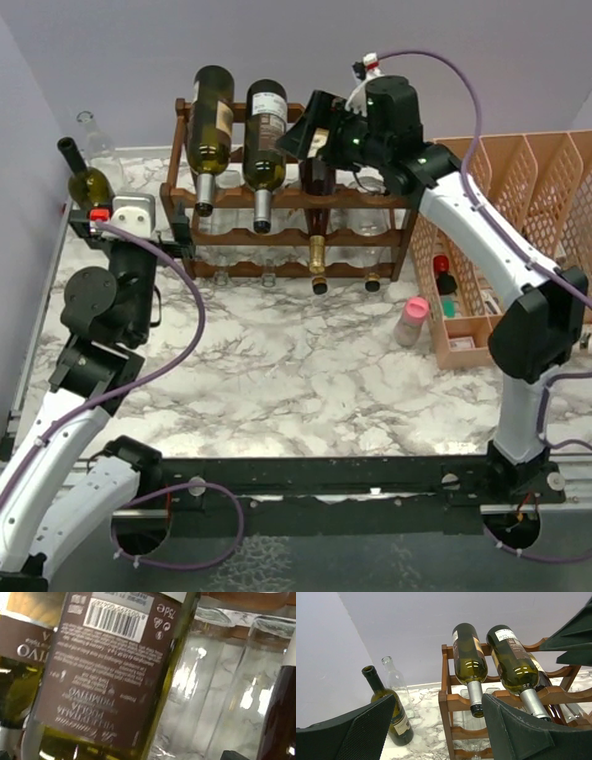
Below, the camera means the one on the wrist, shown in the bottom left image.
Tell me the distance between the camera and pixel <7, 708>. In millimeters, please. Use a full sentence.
Measured from the camera, pixel <7, 708> is 256 mm away.

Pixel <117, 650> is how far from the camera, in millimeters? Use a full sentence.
Judging by eye, pixel <117, 650> is 174 mm from the camera.

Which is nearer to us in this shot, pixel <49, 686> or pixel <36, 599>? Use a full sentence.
Comparing pixel <49, 686> and pixel <36, 599>, the smaller distance from the camera belongs to pixel <49, 686>.

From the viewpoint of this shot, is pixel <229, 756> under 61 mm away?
no

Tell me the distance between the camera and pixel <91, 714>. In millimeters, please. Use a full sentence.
In this image, the depth of pixel <91, 714> is roughly 173 mm.

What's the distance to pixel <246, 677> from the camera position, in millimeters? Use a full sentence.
Along the camera's viewing axis, pixel <246, 677> is 442 mm out.

